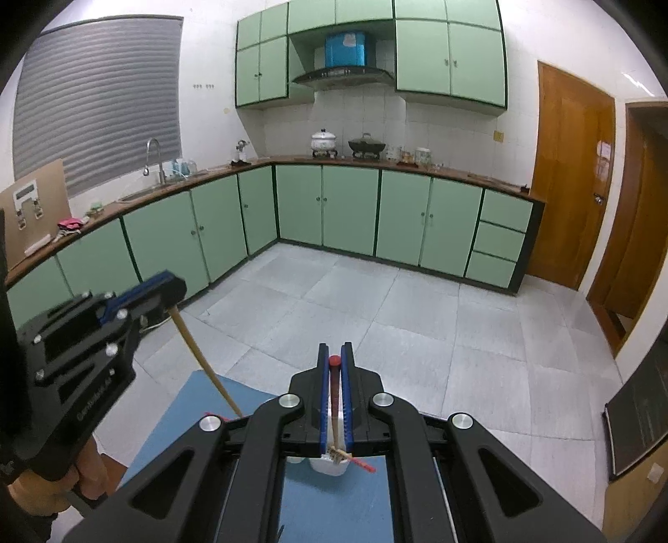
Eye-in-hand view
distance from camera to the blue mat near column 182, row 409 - 44 cm
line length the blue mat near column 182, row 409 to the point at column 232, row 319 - 107 cm
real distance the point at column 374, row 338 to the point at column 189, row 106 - 231 cm
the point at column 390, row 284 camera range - 180 cm
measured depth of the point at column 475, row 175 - 168 cm
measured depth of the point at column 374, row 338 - 136 cm
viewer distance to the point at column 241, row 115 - 207 cm
